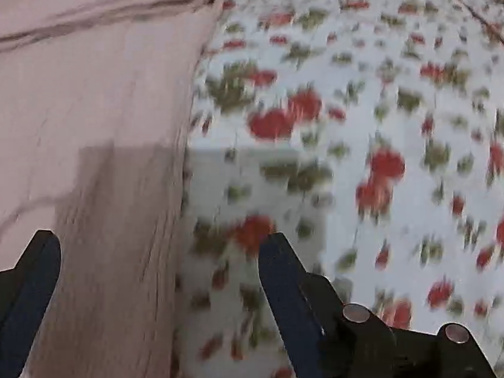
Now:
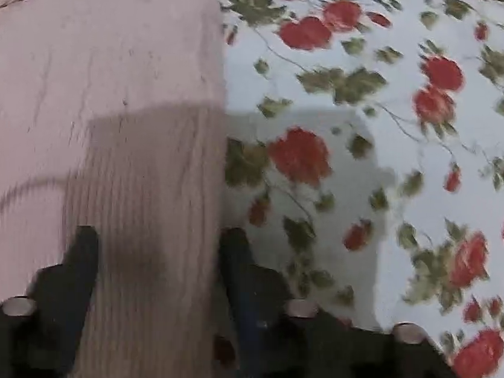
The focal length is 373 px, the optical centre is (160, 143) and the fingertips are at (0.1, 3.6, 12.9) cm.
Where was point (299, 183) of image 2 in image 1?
[252, 257]
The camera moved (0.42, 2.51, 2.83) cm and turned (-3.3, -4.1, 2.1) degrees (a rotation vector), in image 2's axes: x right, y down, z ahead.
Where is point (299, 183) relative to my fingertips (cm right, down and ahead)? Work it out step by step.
In image 1: (252, 257)
Lens distortion: too large to triangulate
Depth by eye ~ 11.9 cm
Right of the camera ~ 4.7 cm
Down from the camera ~ 1.4 cm
From the fingertips = (right, down, depth) - fingertips = (4.7, 1.4, 11.9) - (0.1, 3.6, 12.9) = (4.6, -2.2, -1.0) cm
Between the fingers? no
